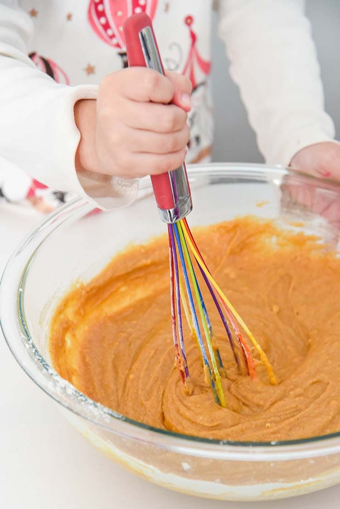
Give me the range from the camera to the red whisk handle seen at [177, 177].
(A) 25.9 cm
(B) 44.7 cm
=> (B) 44.7 cm
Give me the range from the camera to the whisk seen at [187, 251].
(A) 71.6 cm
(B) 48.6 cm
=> (B) 48.6 cm
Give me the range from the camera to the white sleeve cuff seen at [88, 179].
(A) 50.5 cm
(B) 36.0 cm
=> (A) 50.5 cm
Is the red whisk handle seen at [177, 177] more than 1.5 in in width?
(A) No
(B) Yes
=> (A) No
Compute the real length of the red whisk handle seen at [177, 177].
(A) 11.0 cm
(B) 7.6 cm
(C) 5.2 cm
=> (A) 11.0 cm
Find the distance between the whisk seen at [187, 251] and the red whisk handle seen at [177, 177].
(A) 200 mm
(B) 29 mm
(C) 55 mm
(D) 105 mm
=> (C) 55 mm
